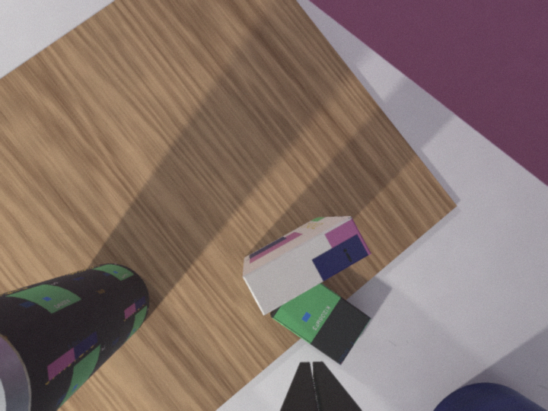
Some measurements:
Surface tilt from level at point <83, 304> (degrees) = 90
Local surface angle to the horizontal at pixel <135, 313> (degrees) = 90
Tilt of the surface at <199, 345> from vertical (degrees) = 90
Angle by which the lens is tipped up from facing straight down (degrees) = 5
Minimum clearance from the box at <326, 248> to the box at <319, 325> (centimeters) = 0.5
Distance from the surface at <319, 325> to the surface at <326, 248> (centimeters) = 9.3
